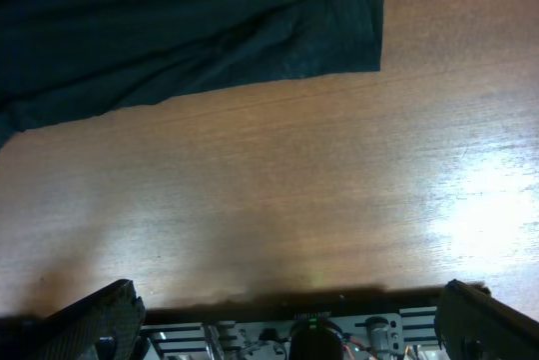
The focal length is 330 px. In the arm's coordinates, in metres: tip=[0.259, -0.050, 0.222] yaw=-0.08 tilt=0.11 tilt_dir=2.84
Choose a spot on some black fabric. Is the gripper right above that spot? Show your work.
Black fabric: at (77, 59)
Where the gripper would land: (316, 119)
Error right in the image ≈ -0.232 m
Error up in the image ≈ 0.054 m
Image right, in the arm's axes = (cos(yaw), sin(yaw)) = (cos(-0.08), sin(-0.08)) = (0.997, -0.080)
Image up, in the arm's axes = (-sin(yaw), cos(yaw)) = (0.080, 0.997)
Move = error right × image right + error up × image up = -0.232 × (0.997, -0.080) + 0.054 × (0.080, 0.997) = (-0.227, 0.072) m
New position = tip + move = (0.259, -0.050) + (-0.227, 0.072) = (0.032, 0.022) m
Length of the move = √((-0.227)² + 0.072²) = 0.238 m
Lined up (within 0.02 m)? 0.238 ≥ 0.02, so no
